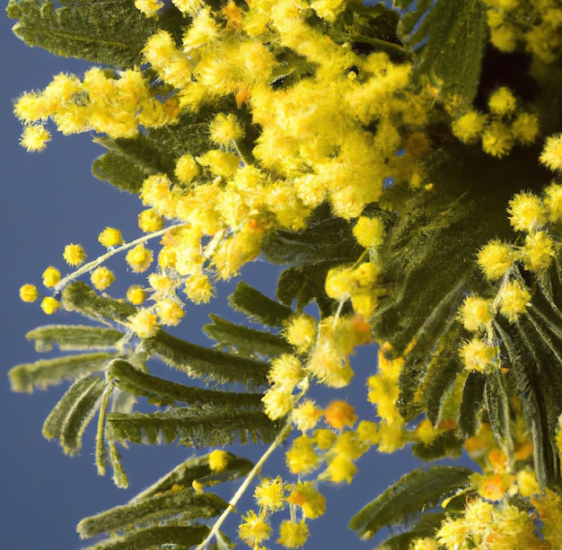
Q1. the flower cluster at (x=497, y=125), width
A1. 17 mm.

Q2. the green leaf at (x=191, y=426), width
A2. 8 mm.

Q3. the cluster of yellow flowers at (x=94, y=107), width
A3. 13 mm.

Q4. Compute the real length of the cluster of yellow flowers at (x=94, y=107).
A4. 31 mm.

